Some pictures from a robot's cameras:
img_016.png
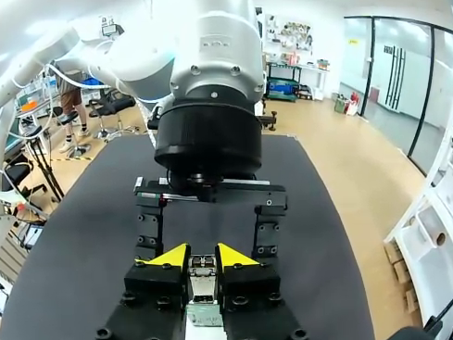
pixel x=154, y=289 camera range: 0.07m.
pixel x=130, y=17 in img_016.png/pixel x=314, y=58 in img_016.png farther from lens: Pixel x=314, y=58 in img_016.png.
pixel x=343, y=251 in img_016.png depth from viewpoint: 0.30m.
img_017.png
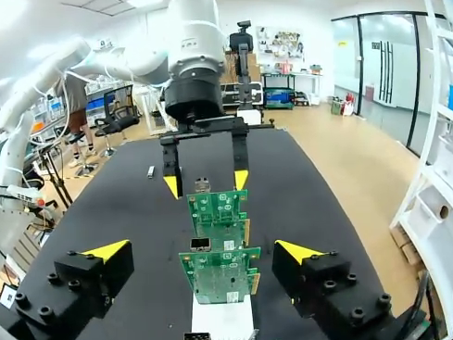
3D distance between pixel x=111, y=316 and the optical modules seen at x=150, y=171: 0.40m.
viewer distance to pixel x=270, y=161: 0.54m.
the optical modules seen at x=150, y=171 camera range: 0.53m.
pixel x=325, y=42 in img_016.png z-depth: 3.16m.
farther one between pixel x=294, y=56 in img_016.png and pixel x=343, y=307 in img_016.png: Pixel x=294, y=56 in img_016.png.
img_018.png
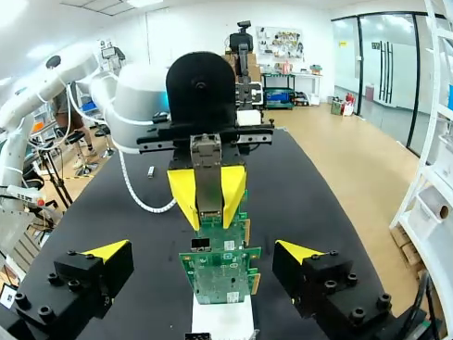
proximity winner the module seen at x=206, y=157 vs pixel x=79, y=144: The module seen at x=206, y=157.
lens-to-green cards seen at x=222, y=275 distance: 0.16m.
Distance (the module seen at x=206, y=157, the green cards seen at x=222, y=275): 0.12m.
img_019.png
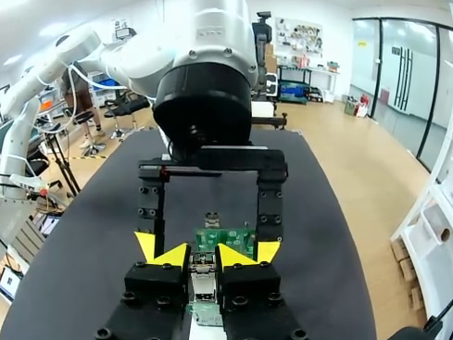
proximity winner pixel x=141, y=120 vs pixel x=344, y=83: Pixel x=141, y=120.
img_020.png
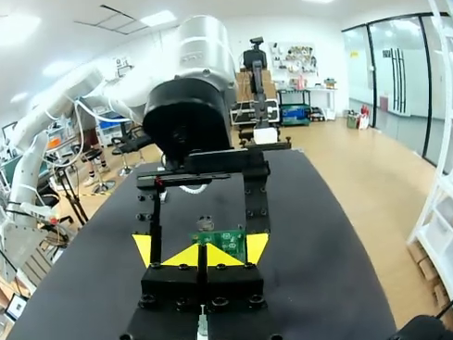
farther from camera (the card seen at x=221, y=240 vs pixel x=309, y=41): Pixel x=309, y=41.
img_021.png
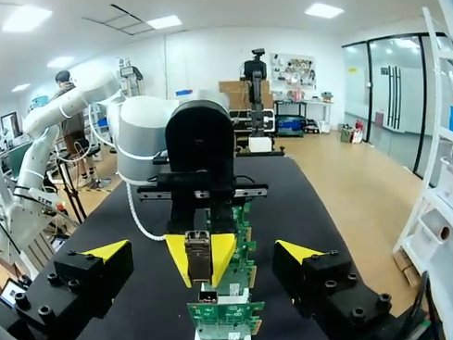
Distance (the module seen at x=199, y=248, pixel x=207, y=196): 0.09m.
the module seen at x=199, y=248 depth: 0.11m.
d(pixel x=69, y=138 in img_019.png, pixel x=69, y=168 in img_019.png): 1.86m.
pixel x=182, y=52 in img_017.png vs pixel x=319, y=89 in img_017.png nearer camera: Pixel x=182, y=52 in img_017.png.
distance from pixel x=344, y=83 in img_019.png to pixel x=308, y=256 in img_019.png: 4.76m.
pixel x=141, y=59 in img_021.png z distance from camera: 3.59m.
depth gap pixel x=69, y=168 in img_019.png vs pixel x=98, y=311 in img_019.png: 0.99m.
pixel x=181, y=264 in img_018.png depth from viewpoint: 0.28m.
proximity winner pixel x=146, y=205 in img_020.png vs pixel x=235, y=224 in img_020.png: Pixel x=146, y=205 in img_020.png.
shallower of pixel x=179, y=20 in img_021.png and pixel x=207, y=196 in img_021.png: Pixel x=207, y=196 in img_021.png.
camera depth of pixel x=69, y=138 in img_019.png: 2.41m.
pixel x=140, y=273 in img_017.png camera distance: 0.26m.
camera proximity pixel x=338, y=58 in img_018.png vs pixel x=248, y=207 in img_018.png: Pixel x=248, y=207 in img_018.png.
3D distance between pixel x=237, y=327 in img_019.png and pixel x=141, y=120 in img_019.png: 3.11m.
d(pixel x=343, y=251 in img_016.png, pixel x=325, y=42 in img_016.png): 4.53m.
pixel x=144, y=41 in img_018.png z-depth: 3.16m.
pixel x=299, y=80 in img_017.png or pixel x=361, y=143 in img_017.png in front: Pixel x=361, y=143 in img_017.png.
